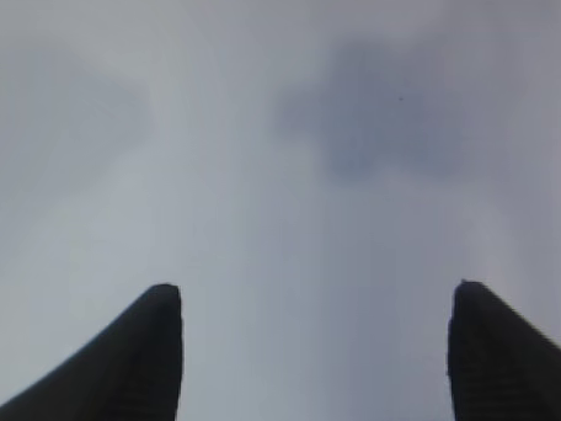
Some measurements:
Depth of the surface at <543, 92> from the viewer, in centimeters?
29.3 cm
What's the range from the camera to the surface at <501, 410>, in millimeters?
94 mm
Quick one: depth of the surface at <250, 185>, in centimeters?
28.2 cm
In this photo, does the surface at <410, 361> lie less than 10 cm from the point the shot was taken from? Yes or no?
No
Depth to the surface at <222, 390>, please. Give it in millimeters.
286 mm
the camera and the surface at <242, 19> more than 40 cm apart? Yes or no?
No
